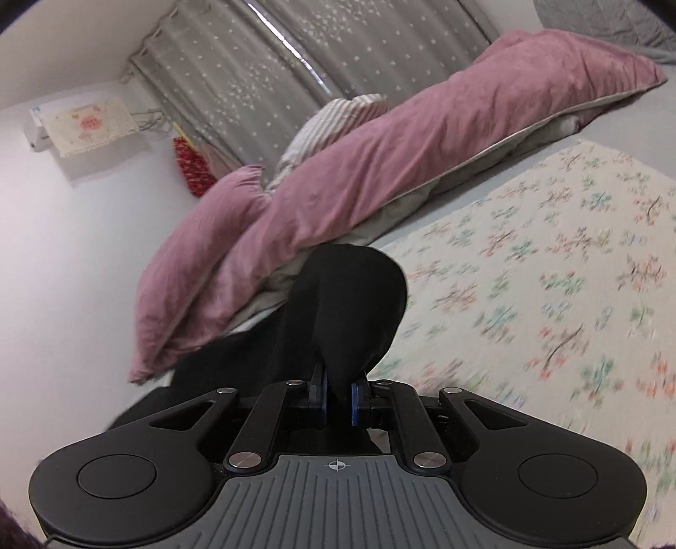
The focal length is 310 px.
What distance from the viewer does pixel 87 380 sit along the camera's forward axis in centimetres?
111.9

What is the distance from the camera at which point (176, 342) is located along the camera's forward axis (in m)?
0.835

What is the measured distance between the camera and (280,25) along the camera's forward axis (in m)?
1.635

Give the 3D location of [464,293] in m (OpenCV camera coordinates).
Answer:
(0.135, 0.001, 0.333)

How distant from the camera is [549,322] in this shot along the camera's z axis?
227mm

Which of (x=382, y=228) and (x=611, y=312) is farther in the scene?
(x=382, y=228)

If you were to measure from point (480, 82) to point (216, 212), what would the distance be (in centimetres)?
64.7

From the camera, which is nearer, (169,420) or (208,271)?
(169,420)

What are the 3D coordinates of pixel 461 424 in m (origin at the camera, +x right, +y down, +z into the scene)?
(0.029, 0.033, 0.070)

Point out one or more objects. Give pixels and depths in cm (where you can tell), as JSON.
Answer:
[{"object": "striped pillow", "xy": [330, 118], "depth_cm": 88.2}, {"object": "floral bed cover", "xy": [549, 274], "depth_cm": 26.7}, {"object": "black pants", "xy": [345, 312]}, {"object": "white wall", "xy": [64, 261]}, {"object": "pale embroidered cover", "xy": [88, 123]}, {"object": "grey star-patterned curtain", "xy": [274, 71], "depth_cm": 189.0}]

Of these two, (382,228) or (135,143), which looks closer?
(382,228)

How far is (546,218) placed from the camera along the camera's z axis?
0.328 metres

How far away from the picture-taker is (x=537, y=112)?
426 millimetres

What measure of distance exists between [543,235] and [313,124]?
84.6 cm

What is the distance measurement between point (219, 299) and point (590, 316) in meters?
0.739

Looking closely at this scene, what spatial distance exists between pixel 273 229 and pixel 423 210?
303mm

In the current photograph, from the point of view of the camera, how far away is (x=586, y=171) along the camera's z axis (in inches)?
12.95

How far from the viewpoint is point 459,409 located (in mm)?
75
